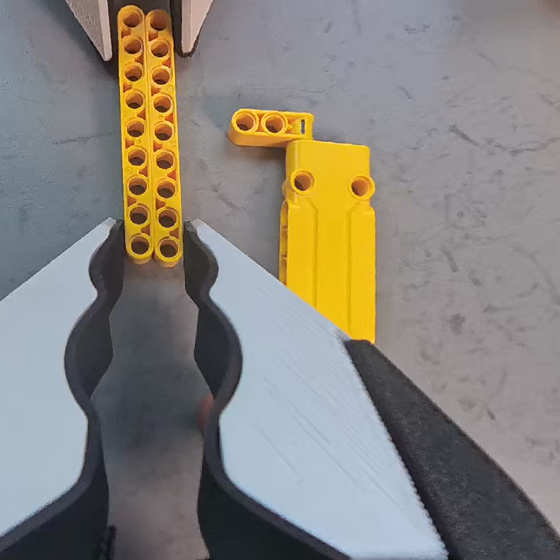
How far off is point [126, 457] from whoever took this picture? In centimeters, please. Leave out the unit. 14.1
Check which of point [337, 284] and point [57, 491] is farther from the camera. point [337, 284]
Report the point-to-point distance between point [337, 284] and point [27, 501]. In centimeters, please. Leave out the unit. 10.6
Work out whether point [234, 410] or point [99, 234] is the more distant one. point [99, 234]
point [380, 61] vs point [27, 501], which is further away point [380, 61]
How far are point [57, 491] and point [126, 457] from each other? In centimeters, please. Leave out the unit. 8.0
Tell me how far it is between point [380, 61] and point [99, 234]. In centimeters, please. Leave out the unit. 10.6
